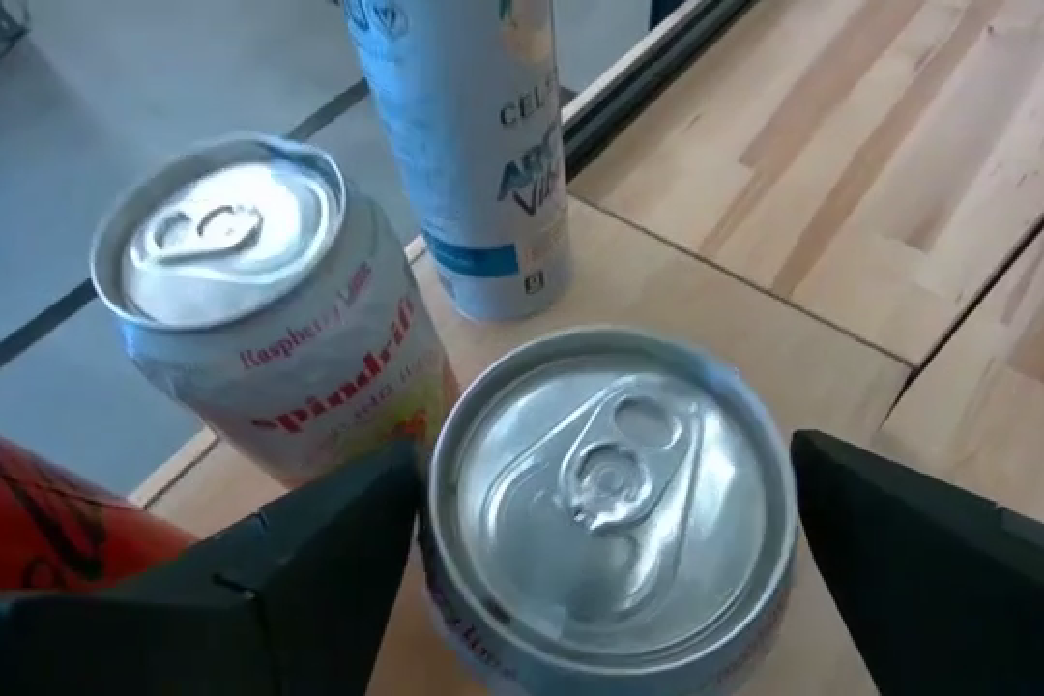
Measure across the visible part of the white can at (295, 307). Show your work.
True span ~ 5.9 cm
Opposite edges: (150, 380), (402, 254)
Span in pixels = sqrt((402 - 150)**2 + (380 - 254)**2) = 282 px
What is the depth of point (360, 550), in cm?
8.0
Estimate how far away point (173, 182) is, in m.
0.139
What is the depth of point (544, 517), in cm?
9.2
